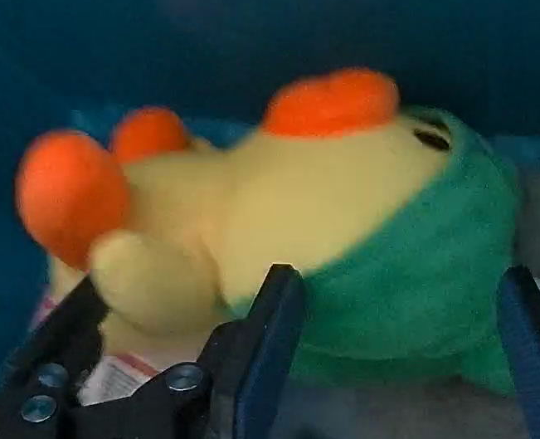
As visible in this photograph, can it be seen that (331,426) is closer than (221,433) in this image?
No

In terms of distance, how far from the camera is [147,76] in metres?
0.234

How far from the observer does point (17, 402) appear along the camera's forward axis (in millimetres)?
83

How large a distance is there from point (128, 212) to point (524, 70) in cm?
14.2

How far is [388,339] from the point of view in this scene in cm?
13.2

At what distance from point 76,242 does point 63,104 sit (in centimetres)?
15.9

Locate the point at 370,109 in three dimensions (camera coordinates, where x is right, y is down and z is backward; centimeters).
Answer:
(2.8, -3.0, -13.8)

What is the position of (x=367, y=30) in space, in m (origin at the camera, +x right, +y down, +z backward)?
(0.031, -0.062, -0.158)

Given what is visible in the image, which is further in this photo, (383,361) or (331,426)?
(331,426)

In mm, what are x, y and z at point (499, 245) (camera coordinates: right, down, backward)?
(61, 8, -127)

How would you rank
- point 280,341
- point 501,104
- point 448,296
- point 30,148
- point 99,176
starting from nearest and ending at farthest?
1. point 280,341
2. point 448,296
3. point 99,176
4. point 501,104
5. point 30,148

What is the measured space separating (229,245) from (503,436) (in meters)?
0.112

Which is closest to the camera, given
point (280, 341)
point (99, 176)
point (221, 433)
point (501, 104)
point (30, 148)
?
point (221, 433)

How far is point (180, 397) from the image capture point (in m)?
0.085

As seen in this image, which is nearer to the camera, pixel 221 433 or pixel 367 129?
pixel 221 433

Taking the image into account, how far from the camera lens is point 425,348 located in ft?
0.432

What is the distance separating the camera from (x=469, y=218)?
0.406 ft

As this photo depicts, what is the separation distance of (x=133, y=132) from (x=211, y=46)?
4.6 centimetres

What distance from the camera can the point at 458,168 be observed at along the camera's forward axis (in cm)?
12.5

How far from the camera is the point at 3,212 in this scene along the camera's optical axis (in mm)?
258

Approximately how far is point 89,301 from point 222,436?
76 mm

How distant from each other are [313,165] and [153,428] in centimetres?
8.4

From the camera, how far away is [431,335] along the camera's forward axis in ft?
0.424
